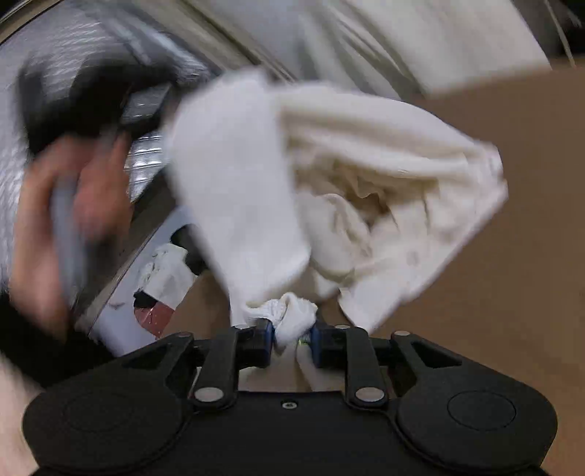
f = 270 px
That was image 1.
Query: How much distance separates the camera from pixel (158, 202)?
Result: 108.4 centimeters
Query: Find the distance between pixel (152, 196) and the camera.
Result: 106.5 centimeters
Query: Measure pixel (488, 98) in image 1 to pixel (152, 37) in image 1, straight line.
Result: 149.7 centimeters
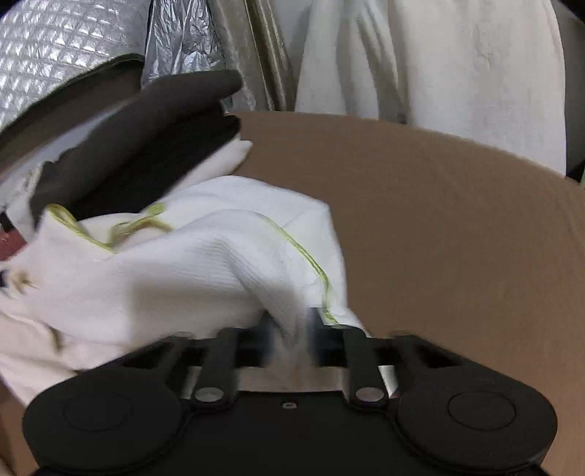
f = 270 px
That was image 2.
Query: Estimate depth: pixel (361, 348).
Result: 8.0 centimeters
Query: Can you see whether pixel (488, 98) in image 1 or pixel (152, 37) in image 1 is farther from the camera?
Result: pixel (152, 37) in image 1
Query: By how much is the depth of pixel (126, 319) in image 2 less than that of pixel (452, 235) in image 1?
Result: 10.5 centimeters
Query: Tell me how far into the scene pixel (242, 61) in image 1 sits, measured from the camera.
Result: 115.6 centimeters
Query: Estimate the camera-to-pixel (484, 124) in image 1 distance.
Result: 32.2 centimeters
